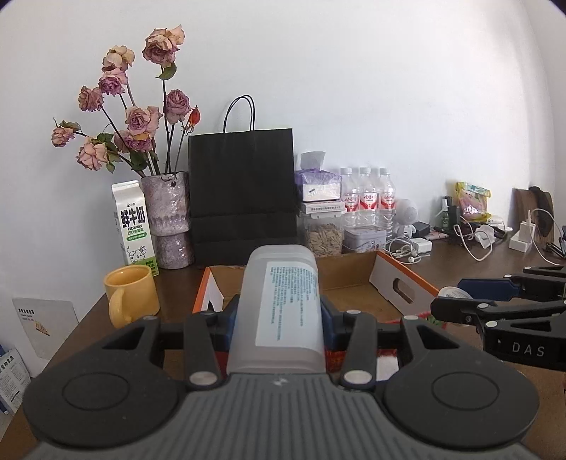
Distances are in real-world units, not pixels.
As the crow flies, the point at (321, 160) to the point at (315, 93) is 245 mm.
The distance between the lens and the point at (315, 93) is 673 mm.
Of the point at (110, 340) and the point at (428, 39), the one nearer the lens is the point at (110, 340).
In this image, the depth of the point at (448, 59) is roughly 678 mm.
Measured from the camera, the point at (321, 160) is 595 mm away.
